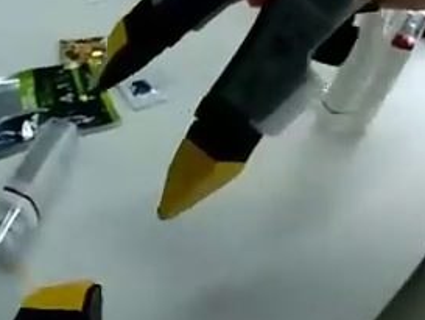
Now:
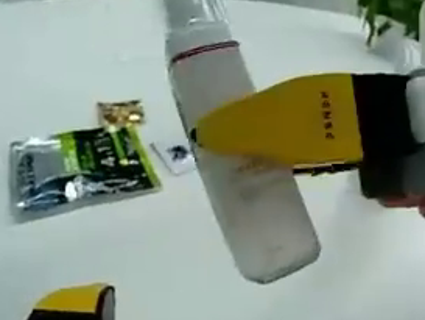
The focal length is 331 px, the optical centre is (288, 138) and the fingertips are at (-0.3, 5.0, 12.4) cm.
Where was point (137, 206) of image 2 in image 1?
[96, 143]
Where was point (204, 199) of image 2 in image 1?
[166, 134]
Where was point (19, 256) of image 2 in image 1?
out of view
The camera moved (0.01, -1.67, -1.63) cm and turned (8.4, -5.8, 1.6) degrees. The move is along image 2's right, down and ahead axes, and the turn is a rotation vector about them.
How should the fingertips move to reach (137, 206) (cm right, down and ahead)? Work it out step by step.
In image 1: (96, 143)
Lens distortion: too large to triangulate
Estimated depth ≈ 28.2 cm
Right of the camera ≈ -14.1 cm
Down from the camera ≈ 6.4 cm
From the fingertips = (right, down, depth) - fingertips = (-14.1, 6.4, 28.2) - (-0.3, 5.0, 12.4) = (-13.8, 1.4, 15.8) cm
Would the fingertips close on that exact spot? no
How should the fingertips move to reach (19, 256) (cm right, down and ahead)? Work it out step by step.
In image 1: out of view, so can't triangulate
Estimated depth ≈ 18.9 cm
Right of the camera ≈ -21.9 cm
Down from the camera ≈ 9.6 cm
From the fingertips = (right, down, depth) - fingertips = (-21.9, 9.6, 18.9) - (-0.3, 5.0, 12.4) = (-21.6, 4.6, 6.5) cm
Would the fingertips close on that exact spot? no
